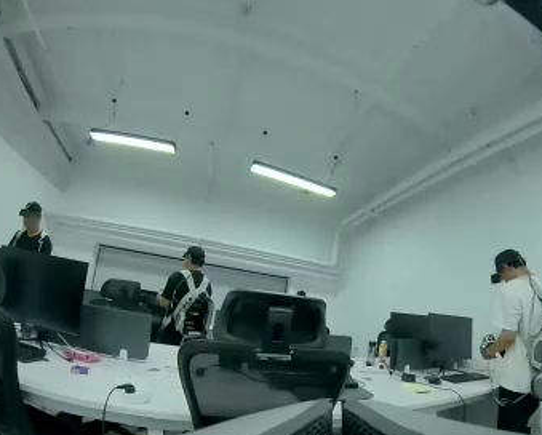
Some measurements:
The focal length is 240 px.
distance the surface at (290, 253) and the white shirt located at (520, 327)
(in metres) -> 3.67 m
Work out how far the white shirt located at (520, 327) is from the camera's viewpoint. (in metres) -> 0.81 m
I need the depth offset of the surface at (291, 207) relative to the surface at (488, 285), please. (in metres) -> 3.01 m
